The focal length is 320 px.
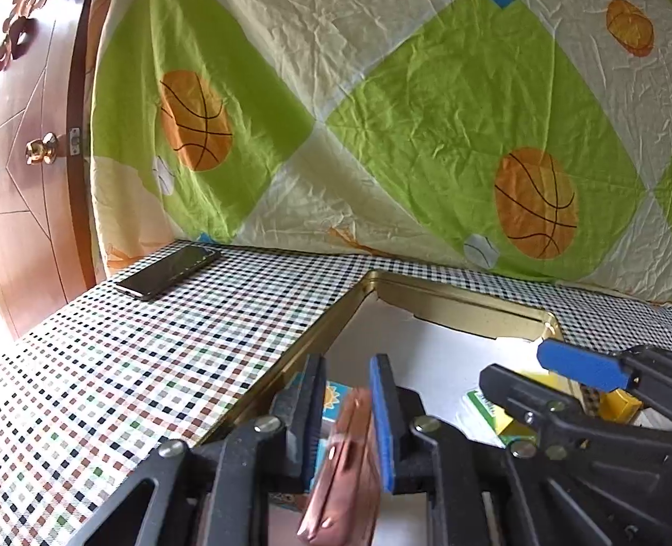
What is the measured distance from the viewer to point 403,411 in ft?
0.272

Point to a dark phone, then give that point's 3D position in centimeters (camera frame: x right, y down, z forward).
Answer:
(168,273), at (-22.3, -0.2, 37.7)

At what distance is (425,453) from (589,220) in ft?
1.587

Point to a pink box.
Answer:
(346, 474)

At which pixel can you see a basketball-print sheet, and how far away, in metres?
[407, 87], 0.345 metres

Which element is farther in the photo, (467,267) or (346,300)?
(467,267)

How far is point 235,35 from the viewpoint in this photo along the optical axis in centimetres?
34.7

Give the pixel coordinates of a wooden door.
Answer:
(42, 149)

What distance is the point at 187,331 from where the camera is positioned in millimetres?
277

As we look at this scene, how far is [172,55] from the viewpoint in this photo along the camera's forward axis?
34.8 centimetres

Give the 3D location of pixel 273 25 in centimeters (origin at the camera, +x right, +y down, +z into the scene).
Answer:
(-8.8, -34.0, 32.8)

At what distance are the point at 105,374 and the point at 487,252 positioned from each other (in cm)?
49.4

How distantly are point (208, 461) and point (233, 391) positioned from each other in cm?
15.9

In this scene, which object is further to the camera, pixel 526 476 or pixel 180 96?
pixel 180 96

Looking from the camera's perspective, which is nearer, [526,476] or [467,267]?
[526,476]

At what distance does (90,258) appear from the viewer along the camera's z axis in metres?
0.509

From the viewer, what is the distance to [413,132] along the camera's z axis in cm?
36.9

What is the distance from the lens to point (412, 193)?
413 millimetres

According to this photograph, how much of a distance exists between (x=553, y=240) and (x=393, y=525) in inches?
17.06

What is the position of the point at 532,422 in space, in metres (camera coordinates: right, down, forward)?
(0.074, 0.056, 0.092)

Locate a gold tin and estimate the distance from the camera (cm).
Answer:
(459, 293), 29.1 cm

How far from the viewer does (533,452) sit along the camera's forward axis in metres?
0.059
